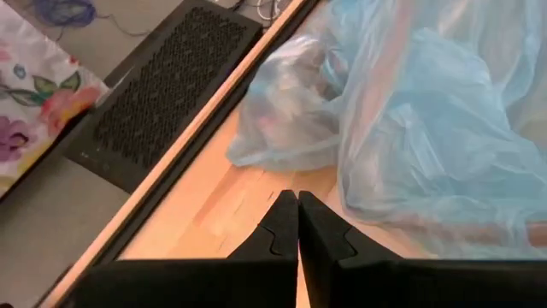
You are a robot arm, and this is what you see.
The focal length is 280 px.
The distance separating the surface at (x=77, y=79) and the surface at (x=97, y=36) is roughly 68.8 cm.
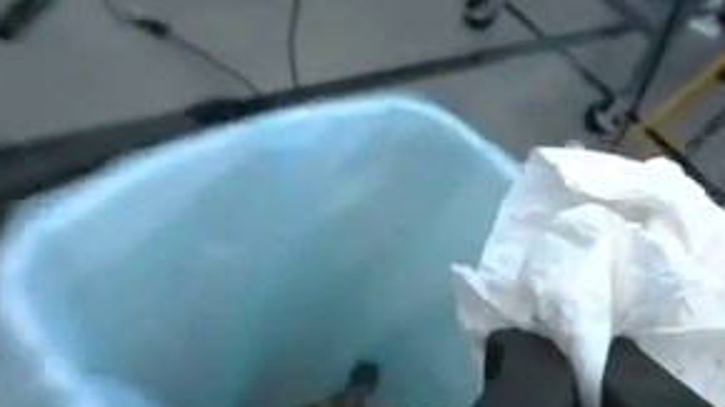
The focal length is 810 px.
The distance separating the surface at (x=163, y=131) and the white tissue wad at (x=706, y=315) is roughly 193.1 cm.
